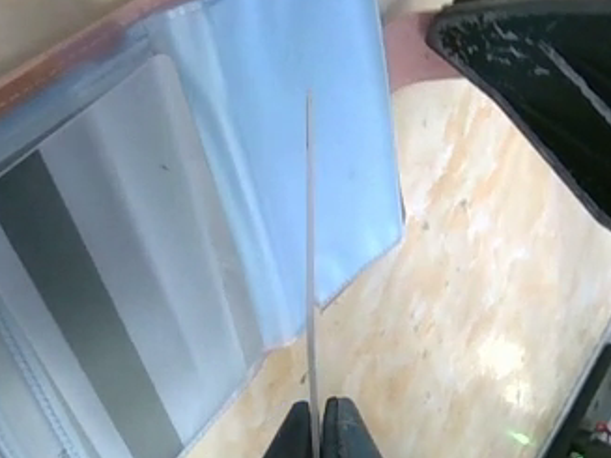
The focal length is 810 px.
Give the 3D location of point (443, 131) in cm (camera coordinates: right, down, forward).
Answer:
(4.9, -3.4, 29.1)

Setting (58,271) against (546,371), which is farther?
(546,371)

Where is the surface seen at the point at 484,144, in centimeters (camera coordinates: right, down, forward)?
(7.1, -3.3, 32.2)

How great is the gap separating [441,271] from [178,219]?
16.6 cm

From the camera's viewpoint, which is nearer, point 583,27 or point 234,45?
point 234,45

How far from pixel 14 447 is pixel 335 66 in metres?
0.12

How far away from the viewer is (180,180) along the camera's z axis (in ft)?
0.56

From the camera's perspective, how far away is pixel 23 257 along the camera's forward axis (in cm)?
14.6

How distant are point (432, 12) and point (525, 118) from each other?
0.160 feet

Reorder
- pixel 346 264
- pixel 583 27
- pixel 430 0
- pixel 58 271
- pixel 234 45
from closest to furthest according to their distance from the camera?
pixel 58 271 < pixel 234 45 < pixel 583 27 < pixel 346 264 < pixel 430 0

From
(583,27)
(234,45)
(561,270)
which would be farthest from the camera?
(561,270)

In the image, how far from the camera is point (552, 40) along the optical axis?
8.43 inches

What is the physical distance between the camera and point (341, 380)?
27.3 centimetres

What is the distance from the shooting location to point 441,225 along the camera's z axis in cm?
31.0

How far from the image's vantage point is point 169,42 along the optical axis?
16.3 cm

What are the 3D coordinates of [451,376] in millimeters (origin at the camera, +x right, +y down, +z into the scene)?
(65, 66, 354)

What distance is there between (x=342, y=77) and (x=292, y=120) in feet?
0.07

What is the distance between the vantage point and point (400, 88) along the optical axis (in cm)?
26.0

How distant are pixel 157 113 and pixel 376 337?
0.15m

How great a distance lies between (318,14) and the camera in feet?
0.64

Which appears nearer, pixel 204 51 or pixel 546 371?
pixel 204 51

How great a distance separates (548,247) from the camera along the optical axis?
16.39 inches

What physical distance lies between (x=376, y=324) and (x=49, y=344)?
15.0 cm
